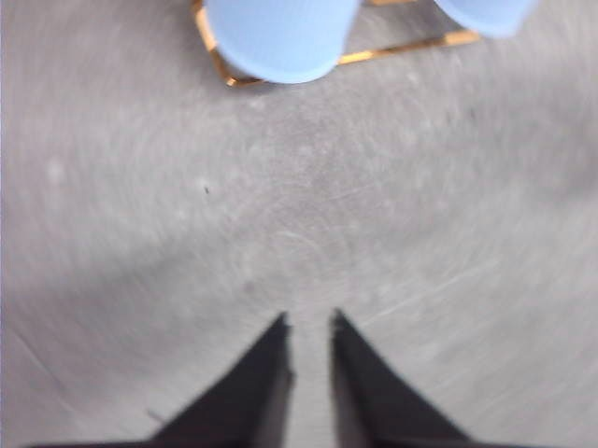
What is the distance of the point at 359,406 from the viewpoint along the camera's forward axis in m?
0.079

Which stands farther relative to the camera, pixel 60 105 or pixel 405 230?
pixel 405 230

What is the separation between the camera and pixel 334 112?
30.0 centimetres

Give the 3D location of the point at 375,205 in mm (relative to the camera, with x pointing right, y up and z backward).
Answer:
(43, 12, -287)

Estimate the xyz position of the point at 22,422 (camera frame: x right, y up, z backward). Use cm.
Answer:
(-13.5, -9.3, -19.7)

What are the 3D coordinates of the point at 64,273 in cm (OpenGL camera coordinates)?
(-12.7, -2.6, -22.1)

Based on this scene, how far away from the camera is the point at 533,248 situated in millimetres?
315

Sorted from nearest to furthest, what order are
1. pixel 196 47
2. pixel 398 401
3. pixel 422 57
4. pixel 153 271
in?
pixel 398 401, pixel 153 271, pixel 196 47, pixel 422 57

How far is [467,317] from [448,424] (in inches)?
8.81

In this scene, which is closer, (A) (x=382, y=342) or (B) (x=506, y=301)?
(A) (x=382, y=342)

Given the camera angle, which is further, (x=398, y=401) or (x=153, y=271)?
(x=153, y=271)

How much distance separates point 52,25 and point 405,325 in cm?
28.4

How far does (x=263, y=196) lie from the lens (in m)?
0.266

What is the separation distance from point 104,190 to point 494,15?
0.277m

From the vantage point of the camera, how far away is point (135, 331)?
0.730ft

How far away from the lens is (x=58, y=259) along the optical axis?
0.729ft

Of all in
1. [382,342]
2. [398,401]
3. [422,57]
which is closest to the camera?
[398,401]

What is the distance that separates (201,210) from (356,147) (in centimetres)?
11.6

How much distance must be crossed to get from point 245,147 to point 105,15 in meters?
0.121

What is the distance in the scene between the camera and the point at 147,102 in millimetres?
262

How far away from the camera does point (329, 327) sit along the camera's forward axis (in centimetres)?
25.2

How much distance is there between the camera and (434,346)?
26.8cm

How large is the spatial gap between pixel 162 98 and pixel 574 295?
317mm
